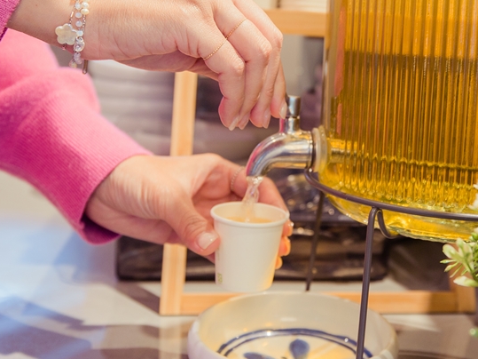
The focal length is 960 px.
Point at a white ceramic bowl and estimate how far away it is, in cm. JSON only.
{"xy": [289, 350], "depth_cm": 70.0}
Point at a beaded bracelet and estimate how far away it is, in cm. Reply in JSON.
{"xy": [76, 21], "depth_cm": 57.9}
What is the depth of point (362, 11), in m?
0.597
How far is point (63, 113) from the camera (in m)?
0.779
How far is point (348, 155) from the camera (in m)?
0.607
